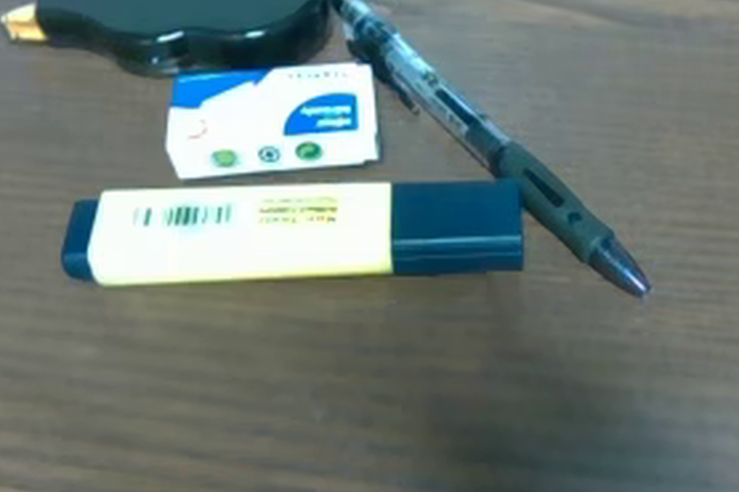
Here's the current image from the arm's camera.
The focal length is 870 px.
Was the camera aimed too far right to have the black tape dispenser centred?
yes
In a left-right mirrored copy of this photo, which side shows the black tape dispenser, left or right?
right
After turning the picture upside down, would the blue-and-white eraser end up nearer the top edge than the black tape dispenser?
yes
